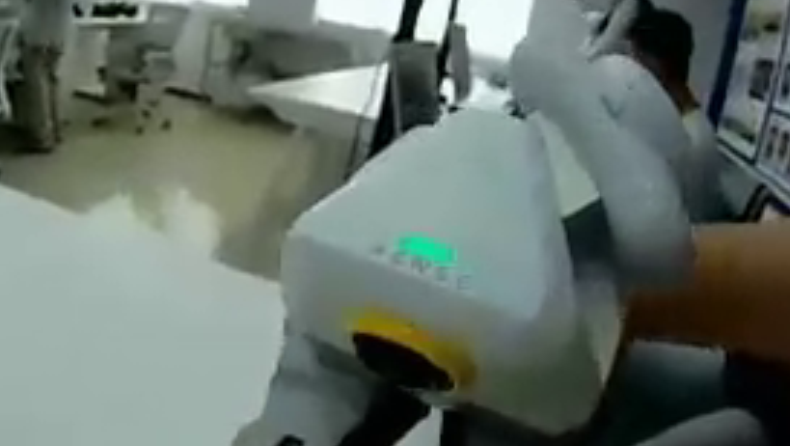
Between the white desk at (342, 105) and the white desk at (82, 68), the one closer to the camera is the white desk at (342, 105).
